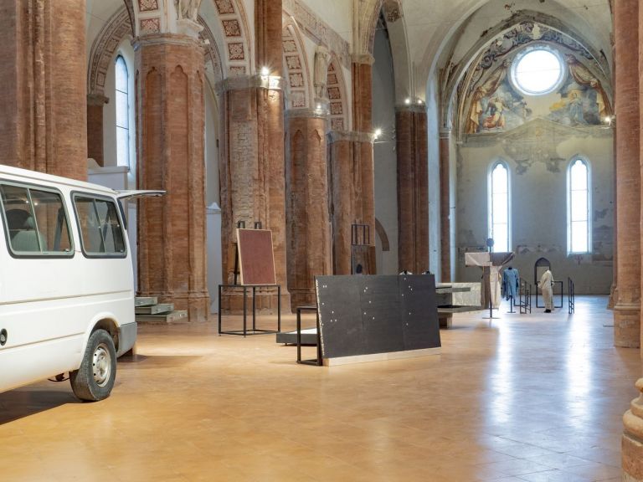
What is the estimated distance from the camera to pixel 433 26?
32.2 m

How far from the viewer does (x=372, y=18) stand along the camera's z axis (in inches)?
1058

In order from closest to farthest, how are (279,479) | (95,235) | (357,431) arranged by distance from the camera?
(279,479) → (357,431) → (95,235)

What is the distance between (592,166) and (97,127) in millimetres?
25165

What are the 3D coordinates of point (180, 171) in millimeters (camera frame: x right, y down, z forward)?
(-2804, -1389, 15961)

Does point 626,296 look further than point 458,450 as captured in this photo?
Yes

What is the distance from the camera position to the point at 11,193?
598cm

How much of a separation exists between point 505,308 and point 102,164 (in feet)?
39.8

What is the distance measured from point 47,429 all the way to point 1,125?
6.15 m

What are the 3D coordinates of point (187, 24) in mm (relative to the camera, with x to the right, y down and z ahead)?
(-2667, -4295, 15938)

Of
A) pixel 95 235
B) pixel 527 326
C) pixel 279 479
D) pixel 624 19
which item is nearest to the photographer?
pixel 279 479

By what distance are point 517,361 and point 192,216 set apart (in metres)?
8.28

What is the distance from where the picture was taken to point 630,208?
35.7 ft

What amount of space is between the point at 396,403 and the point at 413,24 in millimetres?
27630

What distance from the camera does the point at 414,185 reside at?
106 feet

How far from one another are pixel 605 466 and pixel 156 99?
13036 mm

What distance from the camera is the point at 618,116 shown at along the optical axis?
1114cm

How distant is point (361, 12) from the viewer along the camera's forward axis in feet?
87.7

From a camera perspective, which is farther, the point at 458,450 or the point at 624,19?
the point at 624,19

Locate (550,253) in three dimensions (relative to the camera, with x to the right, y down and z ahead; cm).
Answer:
(1124, 60, 3941)

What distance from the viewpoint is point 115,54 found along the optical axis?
2400cm

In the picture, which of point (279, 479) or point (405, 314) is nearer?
point (279, 479)

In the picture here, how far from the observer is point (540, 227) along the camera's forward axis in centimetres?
3978
